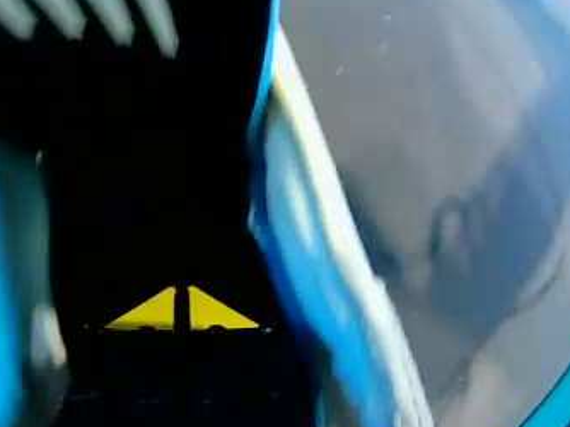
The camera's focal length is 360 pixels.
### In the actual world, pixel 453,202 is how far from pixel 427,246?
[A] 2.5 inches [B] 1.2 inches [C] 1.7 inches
B

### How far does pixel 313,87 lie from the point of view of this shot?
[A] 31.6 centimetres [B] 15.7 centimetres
B

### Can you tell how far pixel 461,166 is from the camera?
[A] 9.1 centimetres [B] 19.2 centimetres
B

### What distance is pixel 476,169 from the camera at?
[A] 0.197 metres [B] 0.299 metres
A

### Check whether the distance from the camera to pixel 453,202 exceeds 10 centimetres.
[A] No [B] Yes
B

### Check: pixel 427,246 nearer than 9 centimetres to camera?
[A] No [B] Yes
A

